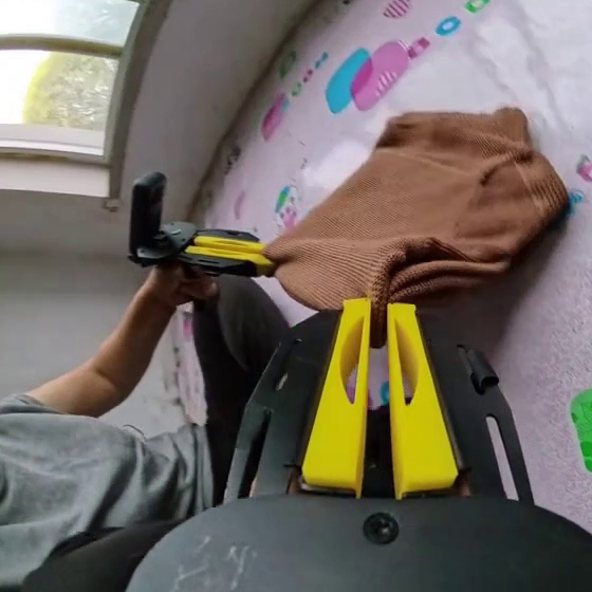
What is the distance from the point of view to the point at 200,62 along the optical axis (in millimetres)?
779

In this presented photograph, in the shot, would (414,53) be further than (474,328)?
Yes

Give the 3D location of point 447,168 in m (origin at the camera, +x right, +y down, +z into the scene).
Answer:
(0.143, -0.129, 0.249)

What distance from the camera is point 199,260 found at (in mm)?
334

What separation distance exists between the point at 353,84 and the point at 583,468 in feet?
2.082

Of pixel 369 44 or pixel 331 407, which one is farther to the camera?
pixel 369 44

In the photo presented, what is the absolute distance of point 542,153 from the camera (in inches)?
7.53

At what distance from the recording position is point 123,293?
1.741m

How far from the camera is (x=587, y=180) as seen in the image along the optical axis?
15.6cm

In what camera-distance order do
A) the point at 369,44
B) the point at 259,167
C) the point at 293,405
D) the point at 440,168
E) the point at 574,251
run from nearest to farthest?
the point at 293,405, the point at 574,251, the point at 440,168, the point at 369,44, the point at 259,167

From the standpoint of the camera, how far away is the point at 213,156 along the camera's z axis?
1185 mm

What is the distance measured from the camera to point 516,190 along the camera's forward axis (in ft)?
0.628

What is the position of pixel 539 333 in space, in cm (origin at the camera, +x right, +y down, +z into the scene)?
(21.1, 3.4, 19.8)

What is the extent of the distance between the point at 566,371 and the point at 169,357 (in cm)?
182.6

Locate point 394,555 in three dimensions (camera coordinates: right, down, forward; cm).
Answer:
(1.3, 4.4, 3.7)

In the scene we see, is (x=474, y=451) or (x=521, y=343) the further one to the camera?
(x=521, y=343)

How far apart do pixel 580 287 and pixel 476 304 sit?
106 mm

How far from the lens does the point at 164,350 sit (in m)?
1.705

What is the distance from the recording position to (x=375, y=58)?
399 millimetres

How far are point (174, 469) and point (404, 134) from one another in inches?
21.68

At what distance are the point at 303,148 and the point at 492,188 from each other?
44.5 centimetres

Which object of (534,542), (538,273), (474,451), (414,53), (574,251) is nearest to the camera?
(534,542)

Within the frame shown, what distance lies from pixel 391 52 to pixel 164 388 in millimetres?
1765
